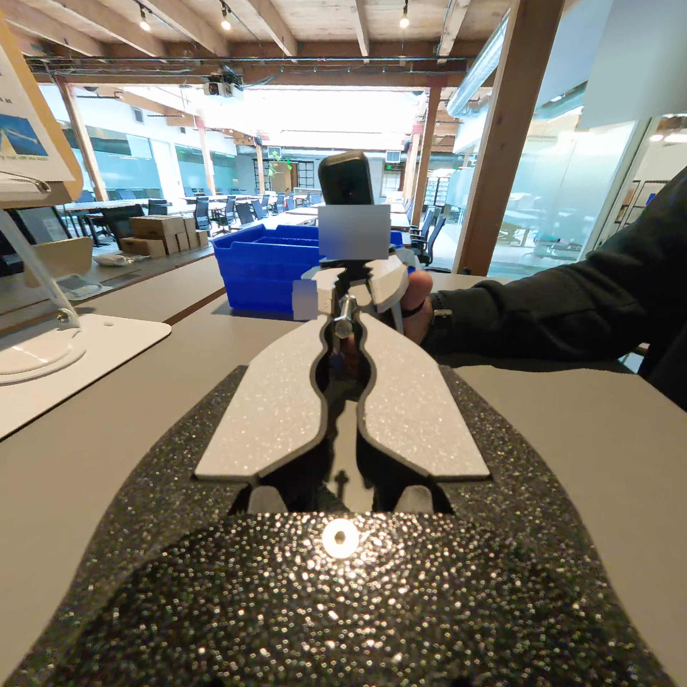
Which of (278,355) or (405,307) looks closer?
(278,355)

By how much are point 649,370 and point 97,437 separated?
556 mm

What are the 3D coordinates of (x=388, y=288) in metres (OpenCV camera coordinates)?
(0.027, -0.033, 0.173)

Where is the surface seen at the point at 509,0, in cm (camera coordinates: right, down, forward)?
(204.1, -421.1, 353.9)

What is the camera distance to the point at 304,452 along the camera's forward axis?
0.225ft

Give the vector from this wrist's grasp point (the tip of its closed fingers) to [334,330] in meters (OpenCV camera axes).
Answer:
(-0.004, 0.003, -0.010)

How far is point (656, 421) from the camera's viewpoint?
0.264 metres

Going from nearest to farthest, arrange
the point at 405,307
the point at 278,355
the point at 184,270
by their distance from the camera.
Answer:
1. the point at 278,355
2. the point at 405,307
3. the point at 184,270

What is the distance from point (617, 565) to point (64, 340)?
51.1cm

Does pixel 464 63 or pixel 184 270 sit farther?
pixel 464 63

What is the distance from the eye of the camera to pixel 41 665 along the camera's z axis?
4.0 centimetres

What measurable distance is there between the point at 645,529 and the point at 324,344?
233 millimetres

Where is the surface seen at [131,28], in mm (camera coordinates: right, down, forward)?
(-3303, -4916, 4498)

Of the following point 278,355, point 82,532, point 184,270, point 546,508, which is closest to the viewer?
point 546,508

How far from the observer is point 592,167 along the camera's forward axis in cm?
271.3

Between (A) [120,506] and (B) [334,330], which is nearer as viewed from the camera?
(A) [120,506]

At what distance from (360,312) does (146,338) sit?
0.330 m

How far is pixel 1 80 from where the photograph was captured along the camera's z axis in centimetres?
29.8

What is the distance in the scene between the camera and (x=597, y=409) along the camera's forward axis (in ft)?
0.898

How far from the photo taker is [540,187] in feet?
11.477

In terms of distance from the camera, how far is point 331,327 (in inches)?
4.85

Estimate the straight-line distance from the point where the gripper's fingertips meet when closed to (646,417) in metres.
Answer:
0.317

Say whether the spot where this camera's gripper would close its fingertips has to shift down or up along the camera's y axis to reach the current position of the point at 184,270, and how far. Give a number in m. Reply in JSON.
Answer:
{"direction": "up", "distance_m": 0.149}

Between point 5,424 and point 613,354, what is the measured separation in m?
0.605

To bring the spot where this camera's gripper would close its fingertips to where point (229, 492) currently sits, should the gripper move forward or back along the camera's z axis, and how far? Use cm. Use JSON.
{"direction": "back", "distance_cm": 8.4}

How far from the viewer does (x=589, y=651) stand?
0.129ft

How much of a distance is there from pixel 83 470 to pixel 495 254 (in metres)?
4.619
